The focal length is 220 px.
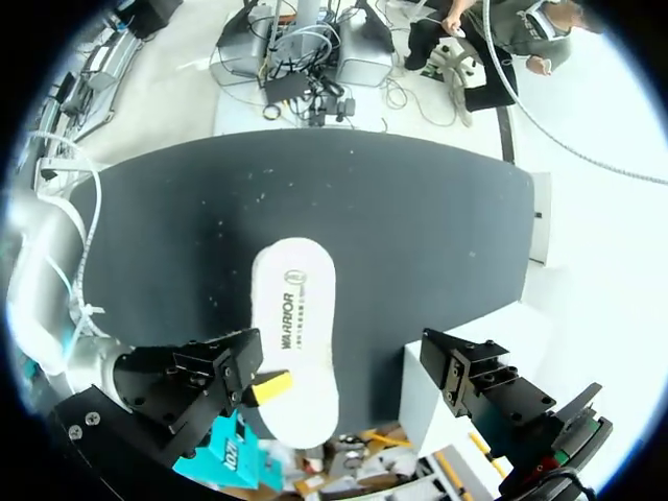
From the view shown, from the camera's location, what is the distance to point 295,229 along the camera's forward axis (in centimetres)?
31.7

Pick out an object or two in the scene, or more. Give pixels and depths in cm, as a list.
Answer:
- table [439,241]: 36.8 cm

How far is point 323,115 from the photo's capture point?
83.5cm

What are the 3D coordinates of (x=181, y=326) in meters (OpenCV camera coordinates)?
(-0.289, 0.126, 0.309)

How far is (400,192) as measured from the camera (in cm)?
33.5

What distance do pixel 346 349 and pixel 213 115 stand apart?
113.9 cm

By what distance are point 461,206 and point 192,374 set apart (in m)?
0.436

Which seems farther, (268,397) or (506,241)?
(506,241)

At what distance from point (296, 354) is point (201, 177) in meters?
0.283

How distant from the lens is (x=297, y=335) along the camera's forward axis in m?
0.176

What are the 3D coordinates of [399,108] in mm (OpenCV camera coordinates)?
(321, -812, 977)

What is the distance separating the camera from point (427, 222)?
35.5 centimetres

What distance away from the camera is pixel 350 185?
31.8 centimetres

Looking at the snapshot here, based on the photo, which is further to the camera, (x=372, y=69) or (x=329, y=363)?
(x=372, y=69)

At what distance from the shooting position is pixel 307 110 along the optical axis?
0.829 meters

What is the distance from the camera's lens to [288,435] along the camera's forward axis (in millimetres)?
184

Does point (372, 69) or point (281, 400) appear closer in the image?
point (281, 400)

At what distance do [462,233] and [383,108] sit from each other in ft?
3.067
